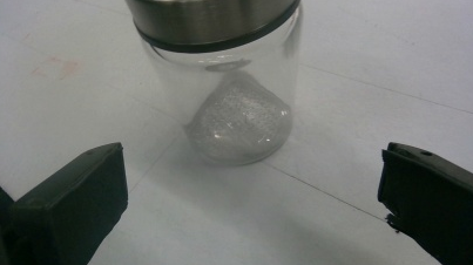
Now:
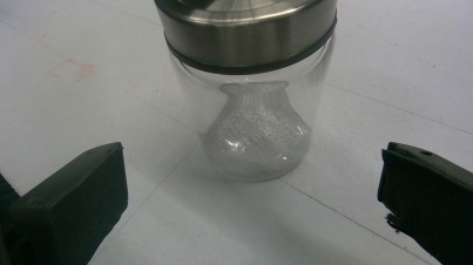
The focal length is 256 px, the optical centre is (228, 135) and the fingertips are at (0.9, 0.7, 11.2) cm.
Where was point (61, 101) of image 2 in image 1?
[46, 99]
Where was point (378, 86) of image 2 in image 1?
[358, 66]
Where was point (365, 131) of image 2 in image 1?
[346, 111]
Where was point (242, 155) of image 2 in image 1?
[225, 140]
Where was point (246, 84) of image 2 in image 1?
[219, 63]
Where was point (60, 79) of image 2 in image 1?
[45, 77]
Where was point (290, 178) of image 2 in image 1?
[273, 160]
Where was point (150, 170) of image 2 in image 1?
[135, 160]
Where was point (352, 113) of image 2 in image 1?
[333, 93]
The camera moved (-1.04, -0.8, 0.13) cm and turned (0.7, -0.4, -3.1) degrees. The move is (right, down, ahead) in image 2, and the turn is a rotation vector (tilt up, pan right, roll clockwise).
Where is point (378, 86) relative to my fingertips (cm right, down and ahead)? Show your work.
Match in image 1: (358, 66)
Lens distortion: small
With the camera's turn undone = (358, 66) rotated by (-0.7, 0.4, 3.1) degrees = (363, 76)
Disparity in x = 363 − 378 = -15 px
Pixels from centre = 363 − 228 = 135 px
Depth = (focal length × move right − pixels from centre × move ahead) ÷ disparity = (256 × (-1.04) − 135 × 0.13) ÷ (-15) = (-266.24 − 17.55) ÷ (-15) = -283.79 ÷ (-15) = 18.9 cm
Right of the camera ≈ 11.2 cm
Down from the camera ≈ -3.7 cm
From the fingertips = (right, down, depth) − fingertips = (11.2, -3.7, 18.9) − (0.9, 0.7, 11.2) = (10.3, -4.4, 7.7) cm
Between the fingers? no
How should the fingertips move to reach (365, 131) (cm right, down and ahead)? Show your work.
Match in image 1: (346, 111)
Lens distortion: small
With the camera's turn undone = (346, 111) rotated by (-0.7, 0.4, 3.1) degrees = (349, 121)
Disparity in x = 349 − 365 = -16 px
Pixels from centre = 349 − 228 = 121 px
Depth = (focal length × move right − pixels from centre × move ahead) ÷ disparity = (256 × (-1.04) − 121 × 0.13) ÷ (-16) = (-266.24 − 15.73) ÷ (-16) = -281.97 ÷ (-16) = 17.6 cm
Right of the camera = (x − centre x) × depth ÷ focal length = (365 − 228) × 17.6 ÷ 256 = 9.4 cm
Down from the camera = (y − centre y) × depth ÷ focal length = (131 − 135) × 17.6 ÷ 256 = -0.3 cm
From the fingertips = (right, down, depth) − fingertips = (9.4, -0.3, 17.6) − (0.9, 0.7, 11.2) = (8.5, -1.0, 6.4) cm
Between the fingers? no
